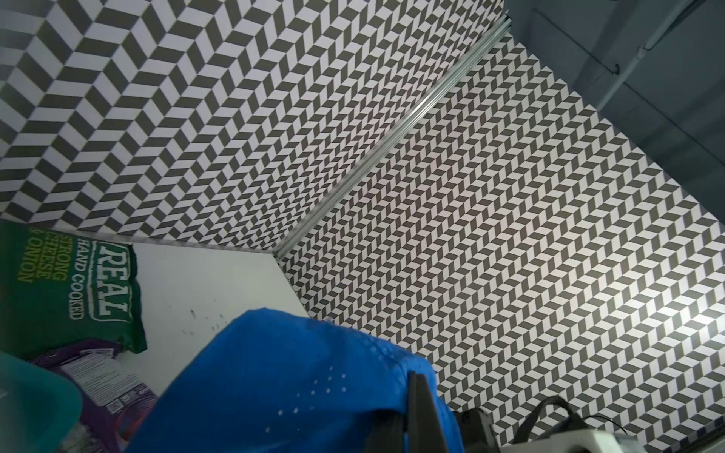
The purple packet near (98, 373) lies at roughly 12.4 in from the camera.
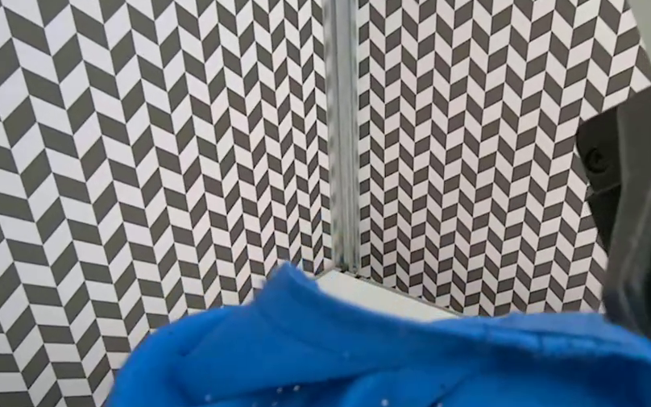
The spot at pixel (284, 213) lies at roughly 31.3 in from the camera.
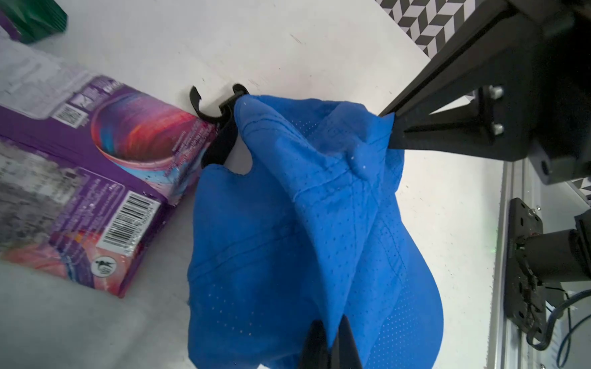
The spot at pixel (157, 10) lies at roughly 9.6 in from the camera.
